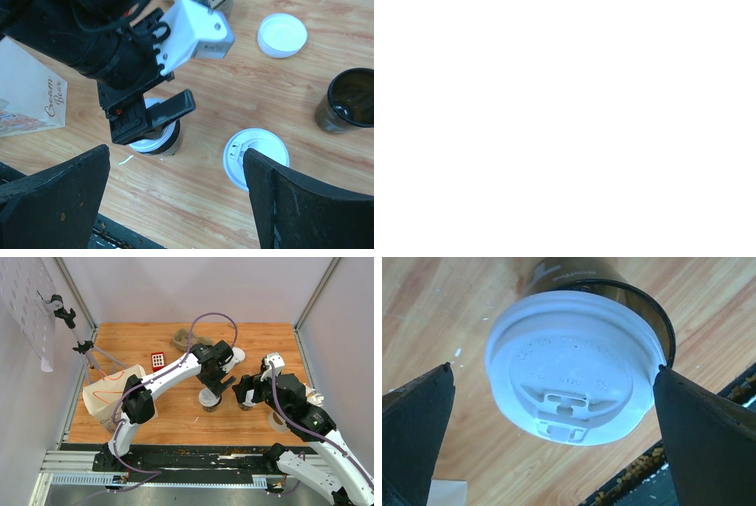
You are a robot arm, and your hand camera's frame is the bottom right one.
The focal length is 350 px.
1. State the lateral offset of the lidded takeout cup at (572, 376) with respect to the gripper tips. Answer in a sentence.
I'd say 8 mm right.
2. From the tips of the fingers, how far forward along the approach axis is the lidded takeout cup at (572, 376)? Tell me briefly.
Approx. 7 mm.
